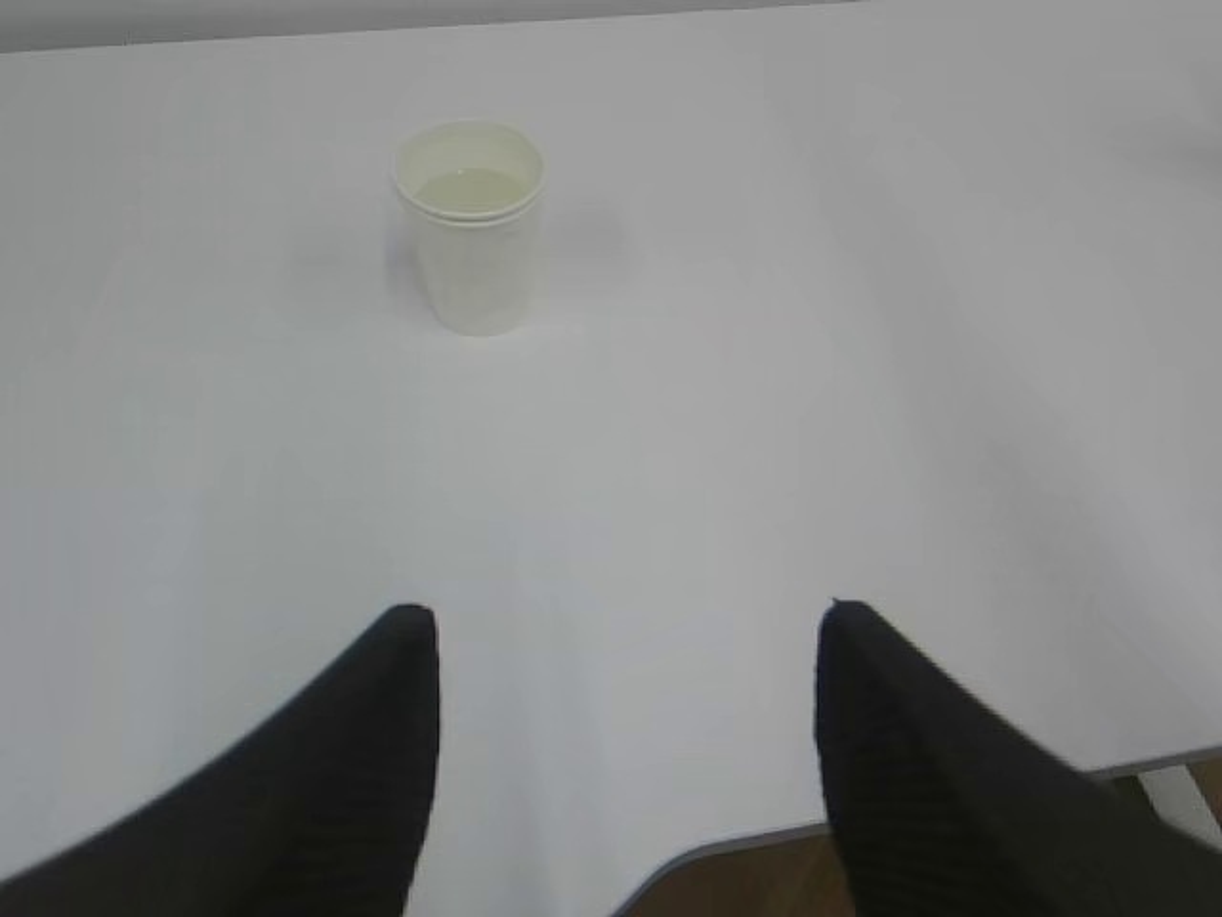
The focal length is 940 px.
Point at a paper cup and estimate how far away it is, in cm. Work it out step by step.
Position in the image: (472, 255)
Endpoints: (469, 123), (469, 335)
Apparent size = 335 - 123 = 212 px
Actual size: about 10.1 cm
Depth = focal length * actual size / apparent size = 940 * 10.1 / 212 = 44.8 cm
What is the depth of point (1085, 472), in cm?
42.9
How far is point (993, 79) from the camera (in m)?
0.625
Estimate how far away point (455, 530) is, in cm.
40.3
